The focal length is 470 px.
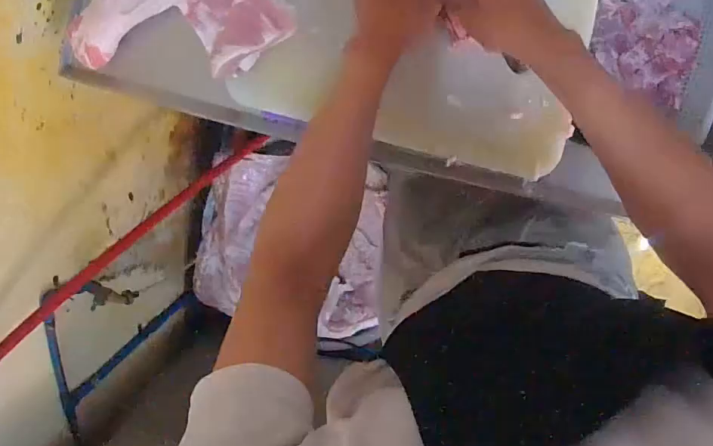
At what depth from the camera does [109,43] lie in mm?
537

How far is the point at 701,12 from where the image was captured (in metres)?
0.633

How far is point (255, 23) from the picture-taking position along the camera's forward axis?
47.7 centimetres

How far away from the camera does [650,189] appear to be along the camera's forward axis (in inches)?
11.66

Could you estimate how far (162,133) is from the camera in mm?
1087

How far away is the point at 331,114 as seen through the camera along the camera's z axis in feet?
1.266

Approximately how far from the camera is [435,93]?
47.0 cm

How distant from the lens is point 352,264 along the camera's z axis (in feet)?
4.142

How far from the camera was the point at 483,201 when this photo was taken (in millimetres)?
573
